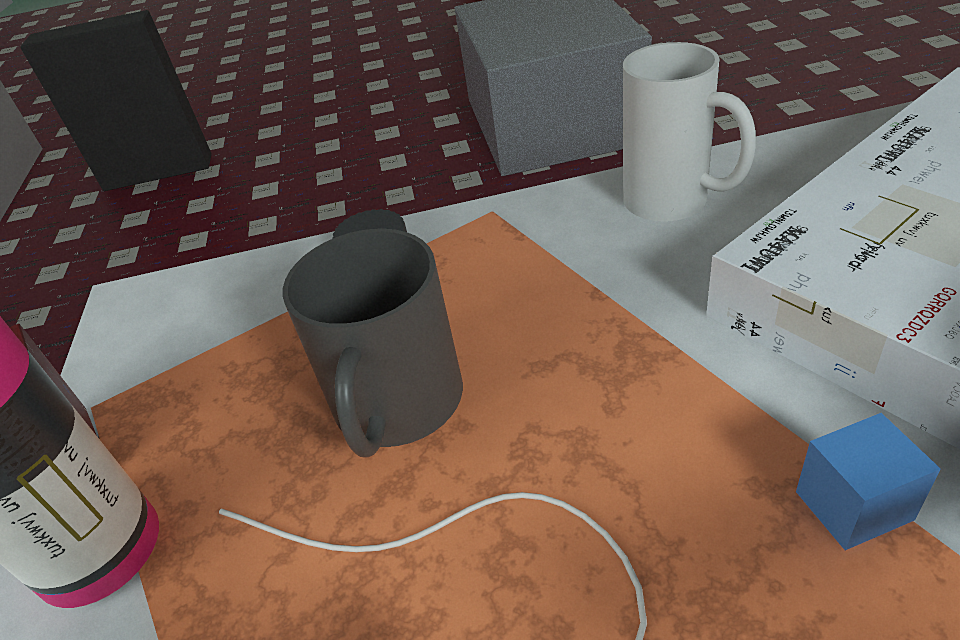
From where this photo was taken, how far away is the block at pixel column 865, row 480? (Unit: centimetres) 32.0 cm
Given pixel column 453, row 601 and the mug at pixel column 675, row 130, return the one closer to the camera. pixel column 453, row 601
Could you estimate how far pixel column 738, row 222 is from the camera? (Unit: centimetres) 54.4 cm
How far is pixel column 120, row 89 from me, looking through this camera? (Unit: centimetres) 216.0 cm
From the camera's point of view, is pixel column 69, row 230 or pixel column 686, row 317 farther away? pixel column 69, row 230
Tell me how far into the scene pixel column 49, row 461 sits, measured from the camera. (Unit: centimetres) 32.6 cm
